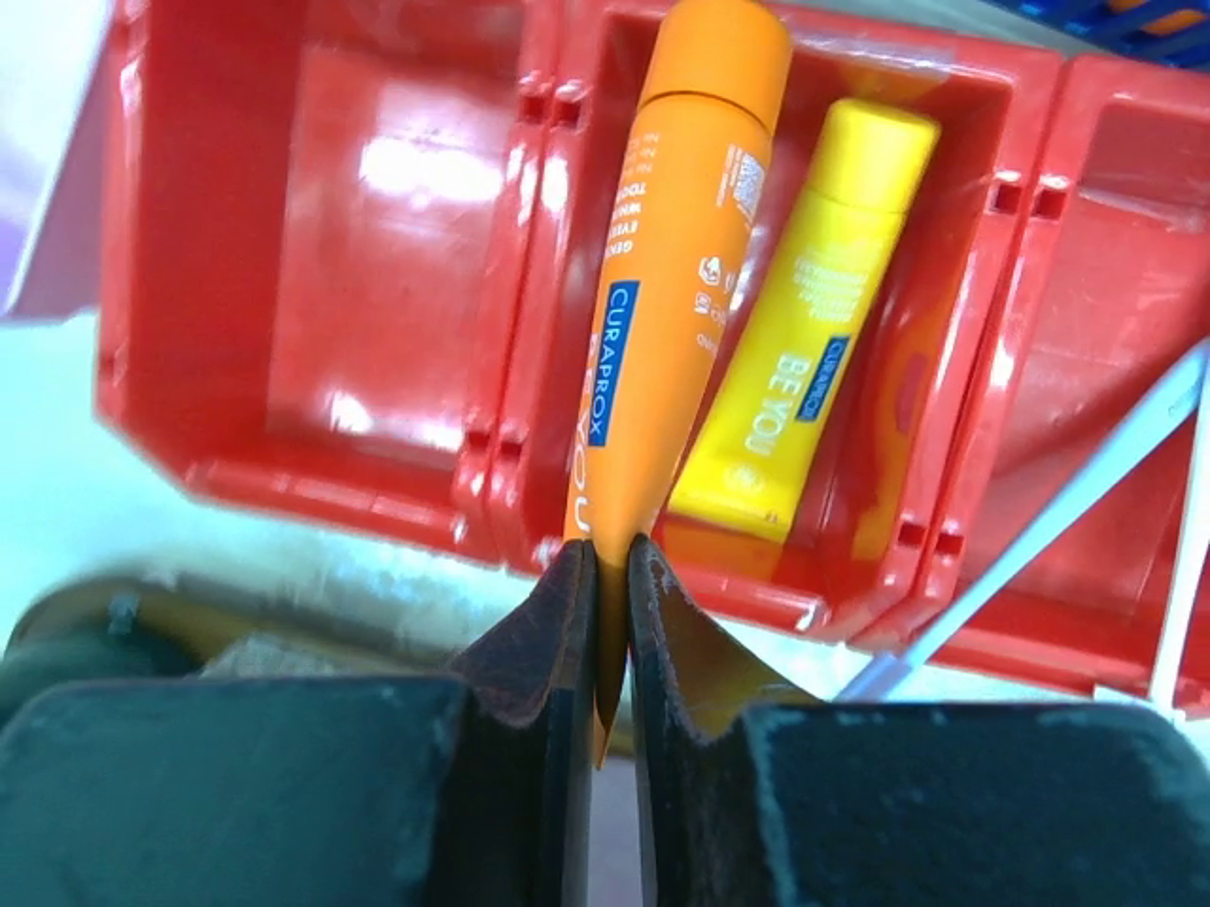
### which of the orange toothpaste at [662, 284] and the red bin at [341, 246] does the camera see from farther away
the red bin

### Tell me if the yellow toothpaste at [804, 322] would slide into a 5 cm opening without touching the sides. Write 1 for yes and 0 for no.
1

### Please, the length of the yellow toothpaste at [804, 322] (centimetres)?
15 cm

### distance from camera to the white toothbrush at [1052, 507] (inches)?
10 in

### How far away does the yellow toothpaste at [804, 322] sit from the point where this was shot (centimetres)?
22 cm

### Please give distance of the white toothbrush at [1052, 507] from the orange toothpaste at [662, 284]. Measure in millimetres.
179 mm

